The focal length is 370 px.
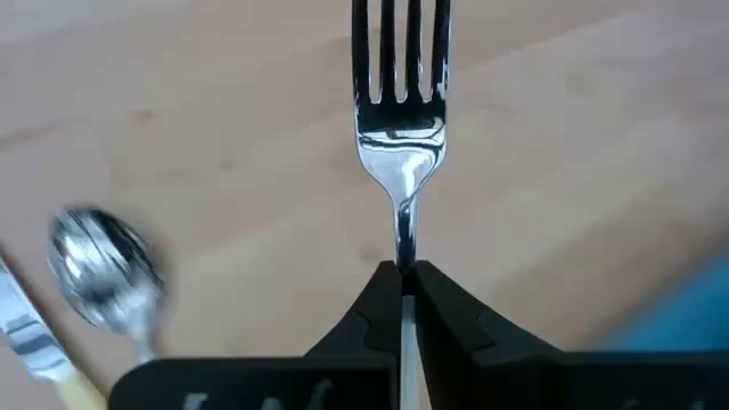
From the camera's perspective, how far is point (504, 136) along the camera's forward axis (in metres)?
0.24

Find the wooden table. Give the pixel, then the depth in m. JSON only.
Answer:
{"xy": [228, 148], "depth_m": 0.200}

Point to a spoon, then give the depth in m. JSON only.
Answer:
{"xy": [103, 268], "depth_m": 0.166}

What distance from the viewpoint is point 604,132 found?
0.27 metres

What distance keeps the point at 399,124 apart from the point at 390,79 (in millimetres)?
12

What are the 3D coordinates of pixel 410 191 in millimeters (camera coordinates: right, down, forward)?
(11, -4, 98)

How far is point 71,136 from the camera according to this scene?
0.18 m

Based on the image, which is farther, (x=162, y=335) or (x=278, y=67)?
(x=278, y=67)

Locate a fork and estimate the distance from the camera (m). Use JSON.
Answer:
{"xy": [401, 125], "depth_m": 0.098}

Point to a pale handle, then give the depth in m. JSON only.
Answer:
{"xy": [79, 391], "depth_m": 0.168}

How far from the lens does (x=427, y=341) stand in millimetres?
83

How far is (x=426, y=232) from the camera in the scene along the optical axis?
221 mm

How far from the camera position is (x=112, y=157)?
7.31 inches

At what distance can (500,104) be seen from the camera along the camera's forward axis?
0.811 ft

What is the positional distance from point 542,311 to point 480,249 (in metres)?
0.06

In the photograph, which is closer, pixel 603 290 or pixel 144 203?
pixel 144 203

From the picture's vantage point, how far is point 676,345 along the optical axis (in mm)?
252

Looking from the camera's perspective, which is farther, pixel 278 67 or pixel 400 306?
pixel 278 67

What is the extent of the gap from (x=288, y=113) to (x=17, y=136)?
13.1 centimetres

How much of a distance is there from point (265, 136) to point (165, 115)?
53 mm

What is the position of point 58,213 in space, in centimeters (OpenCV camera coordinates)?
(-14.9, 0.2, 17.7)
